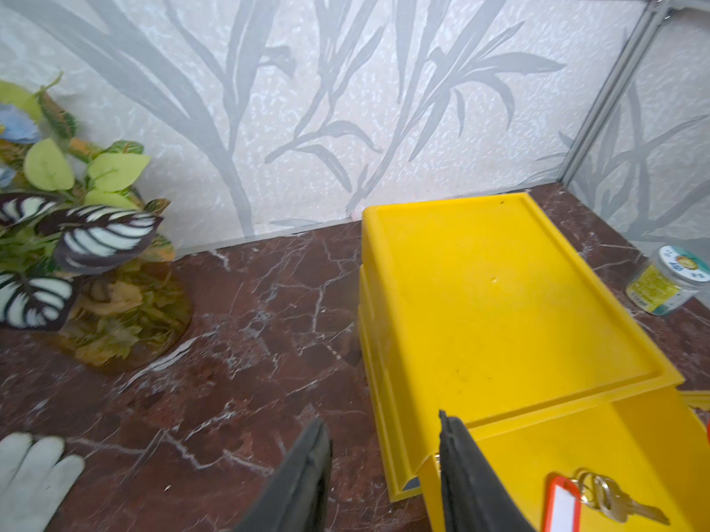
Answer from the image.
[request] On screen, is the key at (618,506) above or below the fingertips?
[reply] In the photo, the key at (618,506) is below the fingertips.
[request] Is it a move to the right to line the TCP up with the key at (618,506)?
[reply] Yes
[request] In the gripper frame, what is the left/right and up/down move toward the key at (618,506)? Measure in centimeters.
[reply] Shift 16.7 cm right and 15.2 cm down.
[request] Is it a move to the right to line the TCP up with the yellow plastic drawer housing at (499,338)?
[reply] Yes
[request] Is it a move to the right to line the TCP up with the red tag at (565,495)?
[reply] Yes
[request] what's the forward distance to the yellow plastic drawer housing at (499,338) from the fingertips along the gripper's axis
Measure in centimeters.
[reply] 10.7 cm along the approach axis.
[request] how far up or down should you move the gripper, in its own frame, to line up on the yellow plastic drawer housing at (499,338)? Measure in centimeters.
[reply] The gripper should go 5.4 cm down.
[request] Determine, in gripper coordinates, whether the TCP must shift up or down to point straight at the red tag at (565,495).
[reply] Shift down.
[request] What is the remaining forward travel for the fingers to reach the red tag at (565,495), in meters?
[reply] 0.056 m forward.
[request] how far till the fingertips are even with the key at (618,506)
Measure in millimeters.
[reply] 54 mm from the fingertips.
